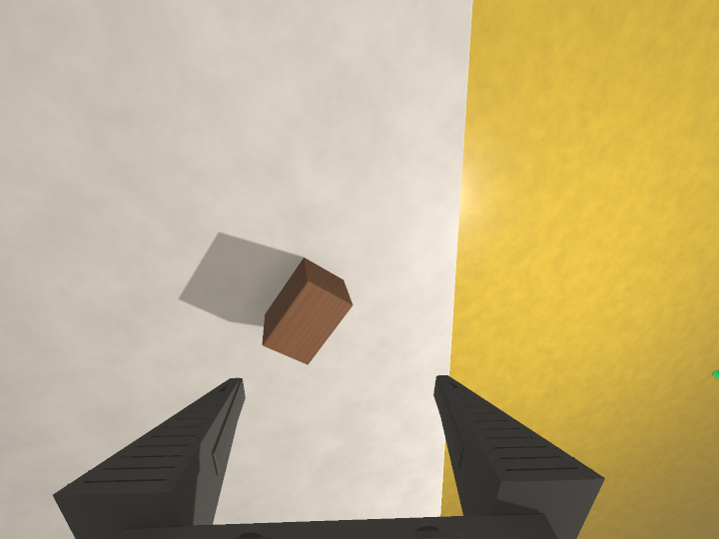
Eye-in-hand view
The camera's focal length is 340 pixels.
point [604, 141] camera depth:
1267 millimeters
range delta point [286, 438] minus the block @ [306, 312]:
151 millimeters
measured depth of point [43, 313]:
364 millimeters
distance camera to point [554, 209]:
1342 millimeters
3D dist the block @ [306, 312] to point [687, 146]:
1750 millimeters
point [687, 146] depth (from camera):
1348 millimeters
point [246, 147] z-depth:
339 millimeters
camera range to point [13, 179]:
311 millimeters
